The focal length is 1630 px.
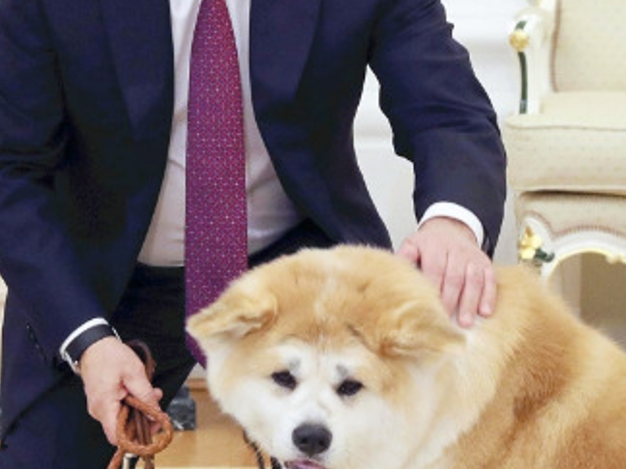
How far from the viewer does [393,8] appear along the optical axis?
2117 mm

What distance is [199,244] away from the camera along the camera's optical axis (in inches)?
81.0

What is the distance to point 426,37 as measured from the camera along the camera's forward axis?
2117 mm

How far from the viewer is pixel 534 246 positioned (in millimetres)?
3516

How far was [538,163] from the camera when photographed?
3496 mm

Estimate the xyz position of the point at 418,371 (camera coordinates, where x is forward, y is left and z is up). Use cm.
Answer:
(165, -11, -14)

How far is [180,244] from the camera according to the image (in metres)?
2.21

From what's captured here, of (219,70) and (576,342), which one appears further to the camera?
(219,70)

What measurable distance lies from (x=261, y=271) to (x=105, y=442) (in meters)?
0.58

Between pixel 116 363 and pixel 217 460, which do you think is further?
pixel 217 460

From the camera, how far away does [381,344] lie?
1.63 metres

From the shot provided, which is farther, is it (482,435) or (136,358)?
(136,358)

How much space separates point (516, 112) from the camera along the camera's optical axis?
12.5 feet

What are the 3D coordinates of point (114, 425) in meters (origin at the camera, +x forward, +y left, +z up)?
(1.89, 0.23, -0.22)

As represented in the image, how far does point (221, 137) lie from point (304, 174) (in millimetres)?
116

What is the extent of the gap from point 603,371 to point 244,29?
0.71 metres

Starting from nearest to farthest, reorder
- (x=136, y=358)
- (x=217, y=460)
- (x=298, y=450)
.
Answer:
1. (x=298, y=450)
2. (x=136, y=358)
3. (x=217, y=460)

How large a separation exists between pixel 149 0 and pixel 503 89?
2361 mm

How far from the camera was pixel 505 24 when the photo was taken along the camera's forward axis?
4267mm

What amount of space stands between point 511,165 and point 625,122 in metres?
0.26

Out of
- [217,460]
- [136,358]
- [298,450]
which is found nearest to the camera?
[298,450]

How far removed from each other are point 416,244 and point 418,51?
377 millimetres

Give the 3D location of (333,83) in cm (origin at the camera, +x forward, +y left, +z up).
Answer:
(211, -3, 19)
